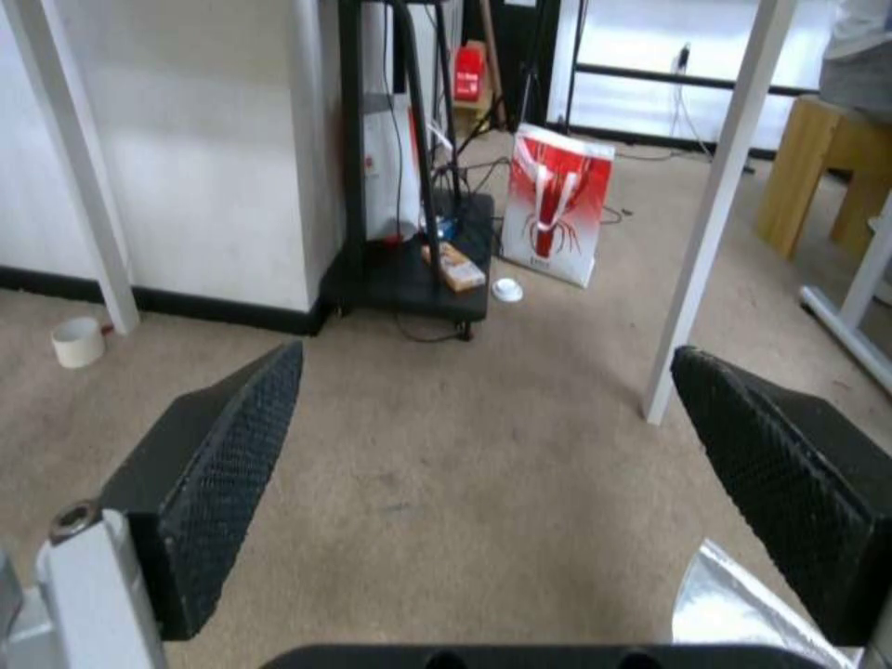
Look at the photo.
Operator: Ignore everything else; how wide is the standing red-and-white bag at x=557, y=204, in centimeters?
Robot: ~28.4 centimeters
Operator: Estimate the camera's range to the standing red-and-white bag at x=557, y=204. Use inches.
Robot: ~52.1 inches
